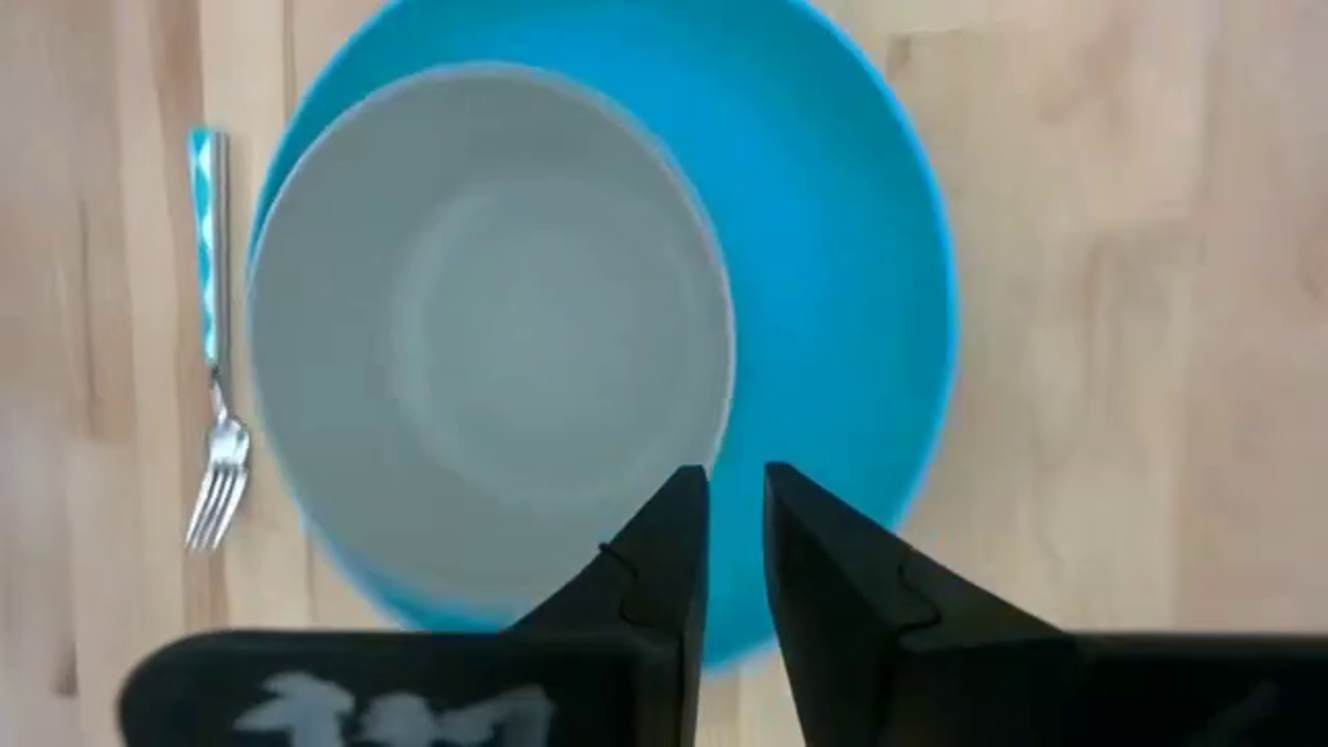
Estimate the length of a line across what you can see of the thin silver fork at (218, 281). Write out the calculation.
Actual size: about 18.2 cm
Edges: (216, 546), (220, 134)
Apparent size = sqrt((220 - 216)^2 + (546 - 134)^2) = 412 px
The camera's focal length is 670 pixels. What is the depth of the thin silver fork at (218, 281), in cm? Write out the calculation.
Distance from the camera = focal length * actual size / apparent size = 670 * 18.2 / 412 = 29.6 cm
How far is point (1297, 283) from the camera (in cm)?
20.4
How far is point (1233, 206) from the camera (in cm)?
20.7
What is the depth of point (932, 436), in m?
0.20
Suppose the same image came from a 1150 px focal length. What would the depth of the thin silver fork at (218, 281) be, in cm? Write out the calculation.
Distance from the camera = focal length * actual size / apparent size = 1150 * 18.2 / 412 = 50.8 cm
